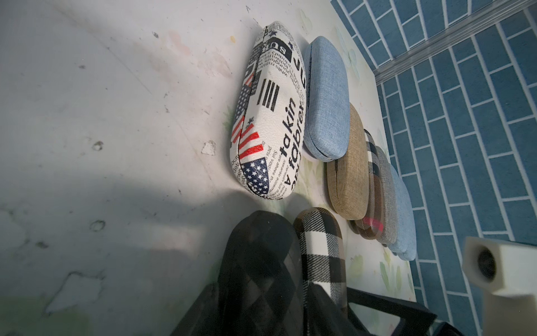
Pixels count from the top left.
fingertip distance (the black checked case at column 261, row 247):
2 centimetres.
